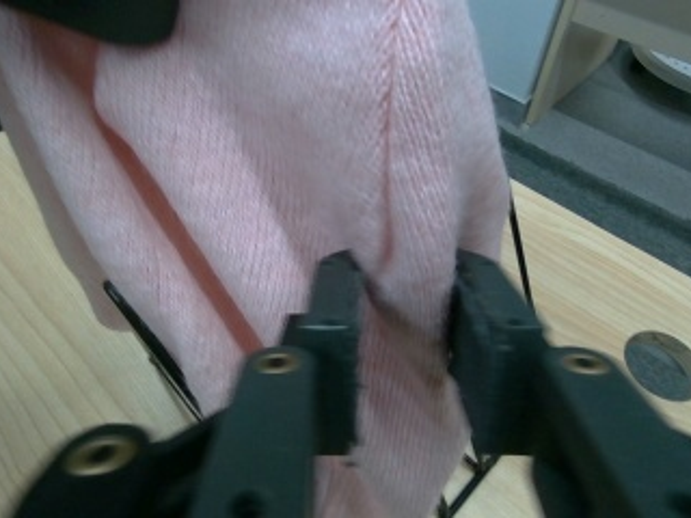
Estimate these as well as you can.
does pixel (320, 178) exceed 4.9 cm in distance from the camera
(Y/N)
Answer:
Y
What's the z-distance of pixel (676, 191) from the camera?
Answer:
~121.0 cm
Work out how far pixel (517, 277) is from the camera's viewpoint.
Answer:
~33.9 cm
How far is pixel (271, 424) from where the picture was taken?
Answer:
~5.7 cm
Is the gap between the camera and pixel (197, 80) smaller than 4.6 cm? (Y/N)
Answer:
N
